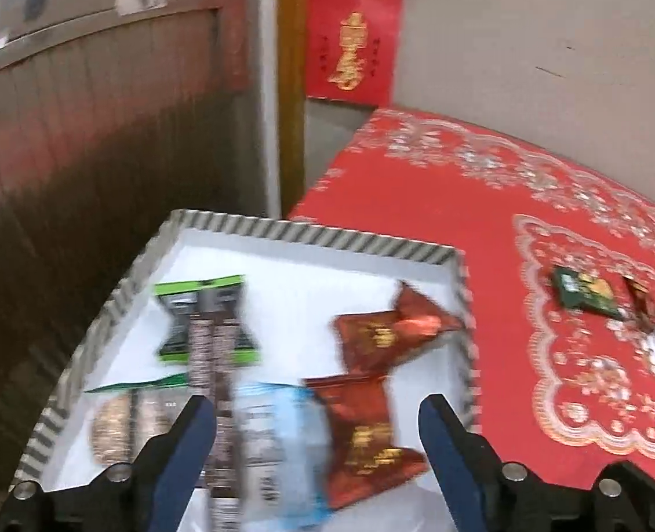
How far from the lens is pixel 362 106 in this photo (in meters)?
0.678

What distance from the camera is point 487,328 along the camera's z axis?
25.3 centimetres

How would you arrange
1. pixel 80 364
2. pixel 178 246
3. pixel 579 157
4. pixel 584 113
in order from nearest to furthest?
pixel 80 364
pixel 178 246
pixel 584 113
pixel 579 157

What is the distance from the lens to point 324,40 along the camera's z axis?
606 millimetres

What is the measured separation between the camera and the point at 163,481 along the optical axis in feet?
0.218

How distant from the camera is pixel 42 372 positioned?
290 millimetres

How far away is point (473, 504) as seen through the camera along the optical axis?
6.3cm

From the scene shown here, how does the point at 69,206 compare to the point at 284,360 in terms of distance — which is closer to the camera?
the point at 284,360

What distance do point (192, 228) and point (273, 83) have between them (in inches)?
17.86

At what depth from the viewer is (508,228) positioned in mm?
358

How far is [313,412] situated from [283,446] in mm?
24

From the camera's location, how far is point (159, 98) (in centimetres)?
38.6

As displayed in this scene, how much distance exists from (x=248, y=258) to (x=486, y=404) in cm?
20.8

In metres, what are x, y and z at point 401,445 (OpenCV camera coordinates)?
(0.043, 0.100, 0.180)

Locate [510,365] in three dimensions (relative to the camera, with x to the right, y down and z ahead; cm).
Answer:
(13.4, 6.9, 22.8)

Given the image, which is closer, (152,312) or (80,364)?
(80,364)

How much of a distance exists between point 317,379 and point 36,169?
1.043ft

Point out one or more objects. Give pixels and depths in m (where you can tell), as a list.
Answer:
- dark ribbed shutter (14, 187)
- round cracker pack (124, 425): 0.153 m
- dark green packet (582, 291): 0.277 m
- long brown bar (224, 418)
- green-edged packet (179, 333): 0.196 m
- light blue packet (275, 448): 0.155 m
